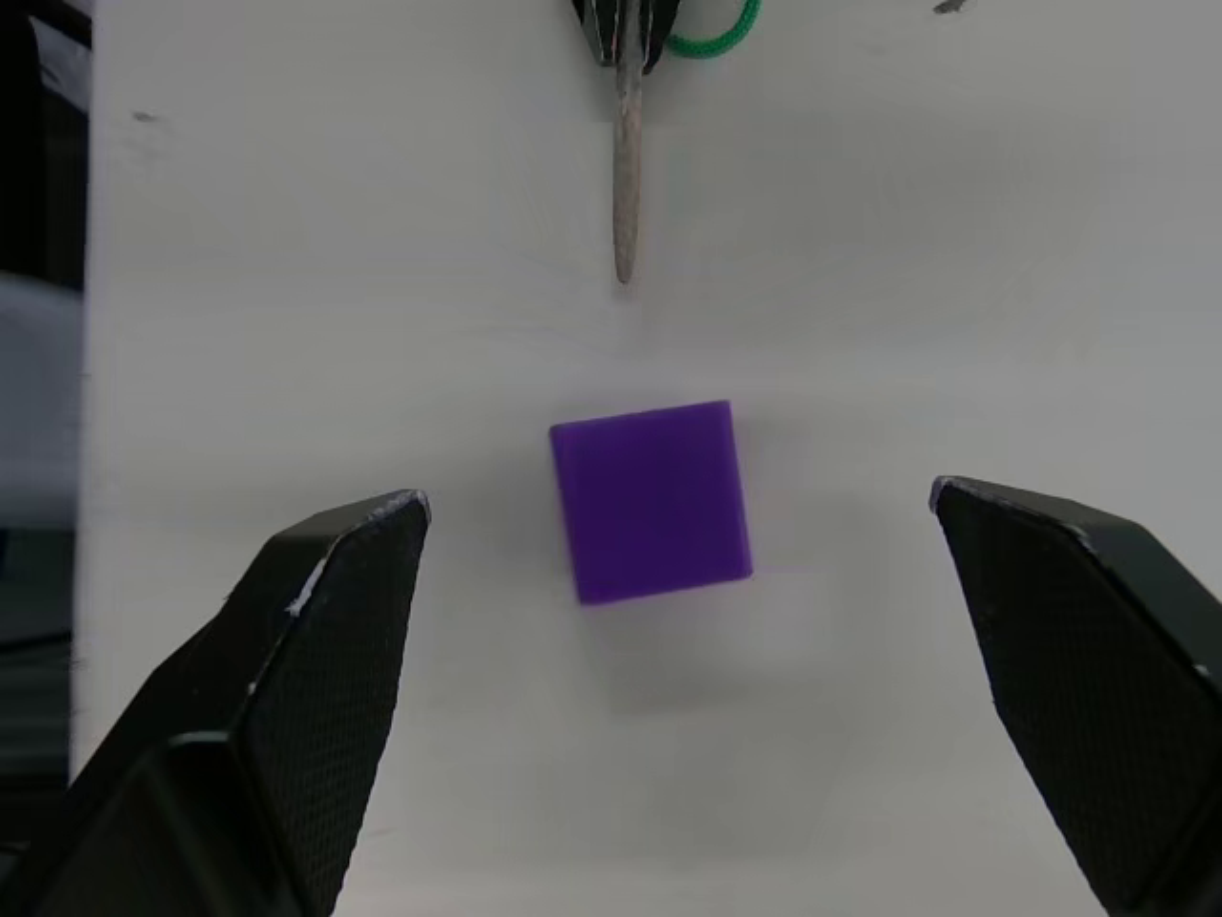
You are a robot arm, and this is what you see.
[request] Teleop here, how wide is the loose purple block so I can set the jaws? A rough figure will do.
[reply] Around 3 cm
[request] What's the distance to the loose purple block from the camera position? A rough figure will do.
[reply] Around 12 cm
